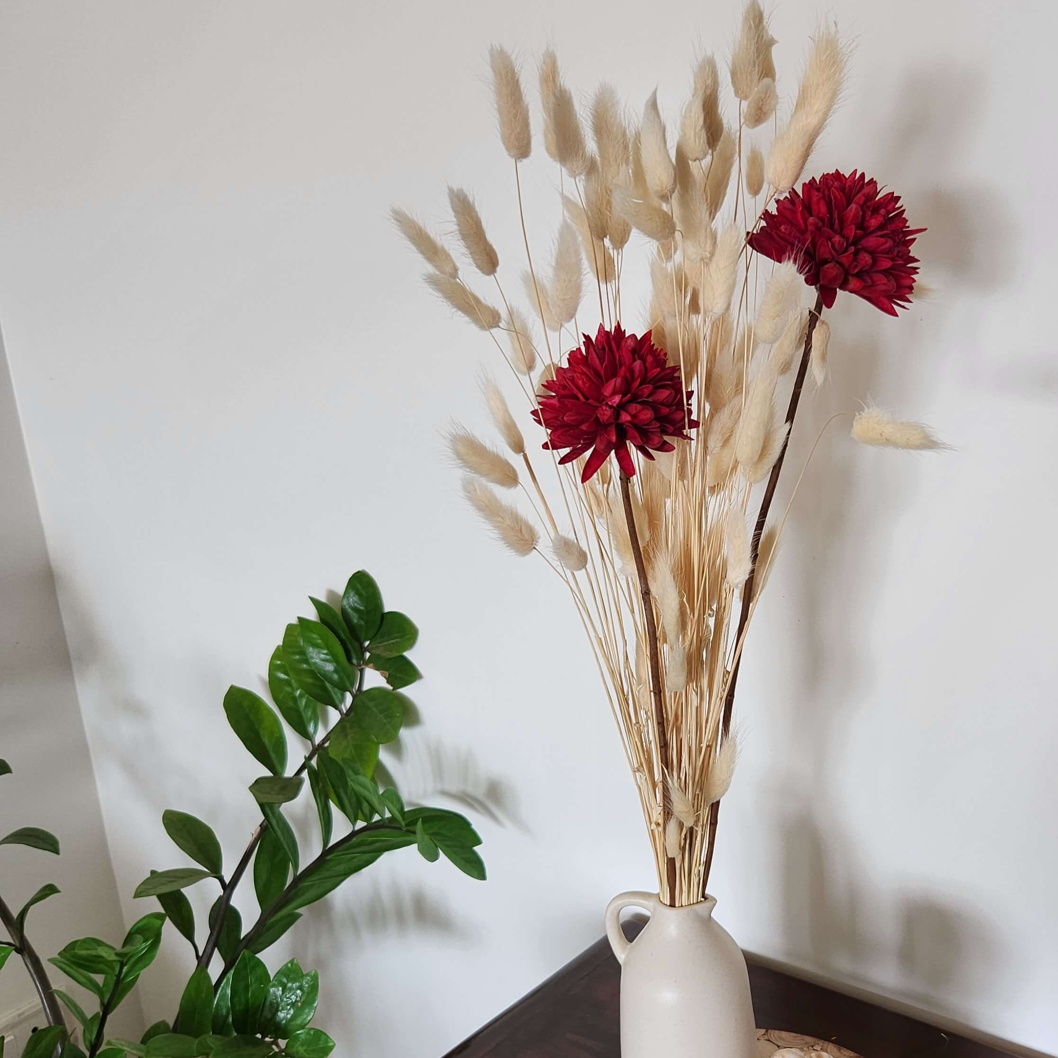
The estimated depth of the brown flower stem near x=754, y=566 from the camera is 93 centimeters.
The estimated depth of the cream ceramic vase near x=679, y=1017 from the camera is 96 centimeters.
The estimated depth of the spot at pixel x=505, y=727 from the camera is 130 centimeters.
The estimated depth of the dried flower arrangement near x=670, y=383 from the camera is 83 centimeters.
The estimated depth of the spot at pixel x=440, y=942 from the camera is 142 centimeters.
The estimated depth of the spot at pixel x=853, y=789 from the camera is 113 centimeters.
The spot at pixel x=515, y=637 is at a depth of 126 centimeters.
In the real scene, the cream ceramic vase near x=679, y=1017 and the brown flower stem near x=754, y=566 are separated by 25 centimeters, point to point.
